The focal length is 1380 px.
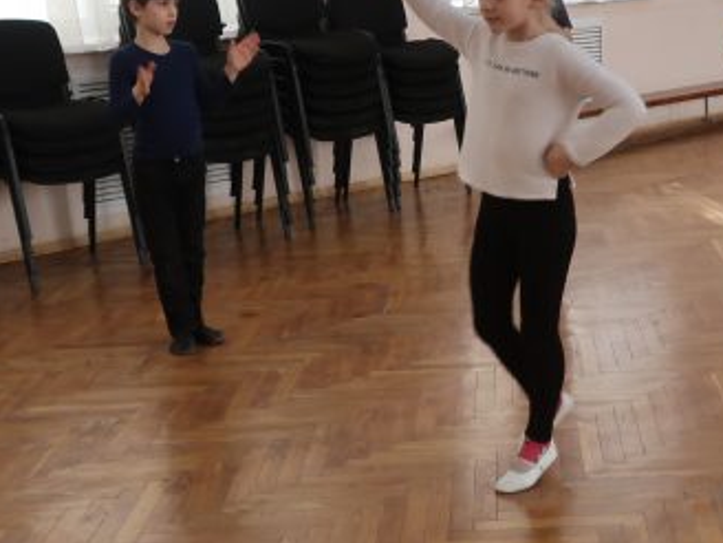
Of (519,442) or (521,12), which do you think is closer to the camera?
(521,12)

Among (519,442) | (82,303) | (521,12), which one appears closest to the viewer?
(521,12)

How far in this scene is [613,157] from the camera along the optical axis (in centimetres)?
813

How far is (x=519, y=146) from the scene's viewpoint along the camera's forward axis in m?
3.06

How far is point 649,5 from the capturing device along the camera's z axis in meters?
8.83

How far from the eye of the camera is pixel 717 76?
9427 millimetres

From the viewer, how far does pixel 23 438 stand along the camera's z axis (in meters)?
4.00

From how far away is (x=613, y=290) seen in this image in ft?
16.7

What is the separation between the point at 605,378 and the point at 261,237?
8.55 ft

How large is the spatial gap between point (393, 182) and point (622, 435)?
129 inches

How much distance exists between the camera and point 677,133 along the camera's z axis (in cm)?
886

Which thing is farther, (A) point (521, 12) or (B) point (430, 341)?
(B) point (430, 341)

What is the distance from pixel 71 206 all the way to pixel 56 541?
11.3 ft

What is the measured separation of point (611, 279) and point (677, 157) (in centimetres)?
293

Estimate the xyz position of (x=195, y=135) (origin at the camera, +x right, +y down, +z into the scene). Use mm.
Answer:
(-535, -443, 4627)

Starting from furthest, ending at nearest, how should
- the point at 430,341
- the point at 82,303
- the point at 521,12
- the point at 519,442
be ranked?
the point at 82,303 > the point at 430,341 > the point at 519,442 > the point at 521,12

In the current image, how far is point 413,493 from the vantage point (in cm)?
338

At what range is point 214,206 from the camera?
697 cm

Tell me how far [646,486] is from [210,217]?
3.90 meters

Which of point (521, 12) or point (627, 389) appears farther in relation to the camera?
point (627, 389)

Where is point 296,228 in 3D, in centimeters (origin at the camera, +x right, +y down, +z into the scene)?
(-30, -20, 658)

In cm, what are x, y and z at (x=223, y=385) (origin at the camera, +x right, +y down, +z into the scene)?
(-42, 35, 432)

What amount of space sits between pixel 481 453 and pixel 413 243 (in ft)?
8.39
